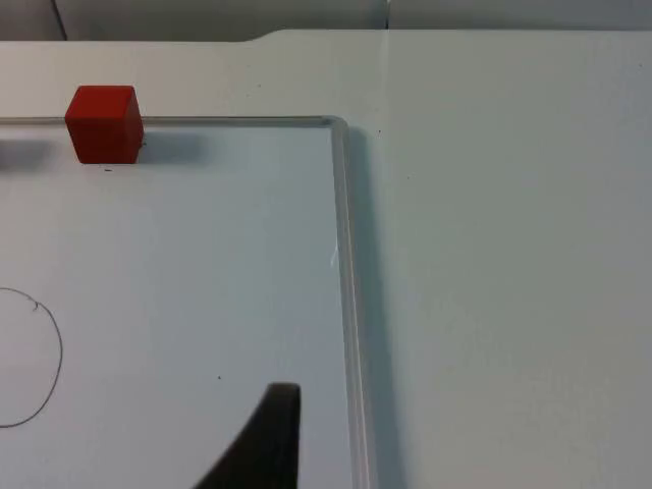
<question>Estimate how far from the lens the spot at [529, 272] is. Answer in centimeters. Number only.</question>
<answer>49.1</answer>
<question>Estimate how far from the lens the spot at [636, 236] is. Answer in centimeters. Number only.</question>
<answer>51.7</answer>
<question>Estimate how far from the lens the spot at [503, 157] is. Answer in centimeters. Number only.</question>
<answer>58.4</answer>
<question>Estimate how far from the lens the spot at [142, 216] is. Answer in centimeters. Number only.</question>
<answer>51.9</answer>
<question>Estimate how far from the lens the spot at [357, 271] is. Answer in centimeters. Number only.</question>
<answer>48.7</answer>
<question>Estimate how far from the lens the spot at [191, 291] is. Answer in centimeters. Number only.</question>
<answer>46.8</answer>
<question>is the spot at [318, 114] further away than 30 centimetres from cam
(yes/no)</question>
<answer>yes</answer>
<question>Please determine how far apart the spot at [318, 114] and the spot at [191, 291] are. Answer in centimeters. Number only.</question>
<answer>25.1</answer>
